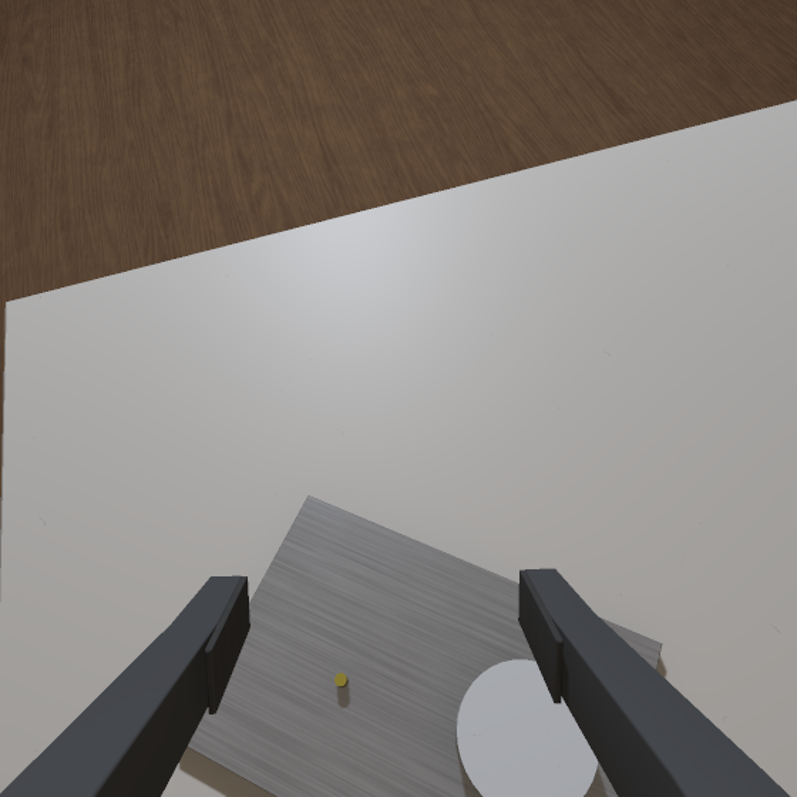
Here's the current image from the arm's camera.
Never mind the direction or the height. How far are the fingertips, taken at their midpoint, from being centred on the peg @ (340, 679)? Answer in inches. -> 1.1
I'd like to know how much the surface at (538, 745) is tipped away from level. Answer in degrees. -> 0
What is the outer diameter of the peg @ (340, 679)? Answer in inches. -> 0.2
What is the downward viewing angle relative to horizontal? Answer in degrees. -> 59
